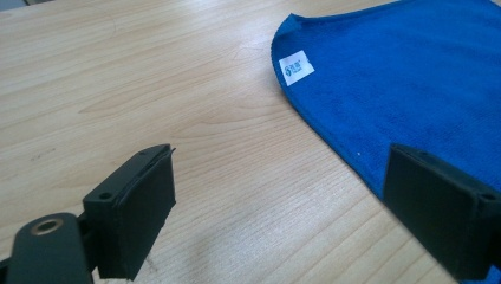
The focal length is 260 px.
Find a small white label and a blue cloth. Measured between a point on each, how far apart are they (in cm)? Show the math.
Small white label: pixel (297, 68), depth ≈ 20.6 cm
Blue cloth: pixel (402, 85), depth ≈ 21.0 cm
Difference in the image plane ≈ 8.8 cm
Depth difference = 21.0 − 20.6 = 0.4 cm
Total distance = √(difference in the image plane² + depth difference²) = √(8.8² + 0.4²) = 8.8 cm
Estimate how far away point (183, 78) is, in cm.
20.8
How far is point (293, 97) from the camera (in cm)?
19.4
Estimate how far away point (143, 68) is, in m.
0.214
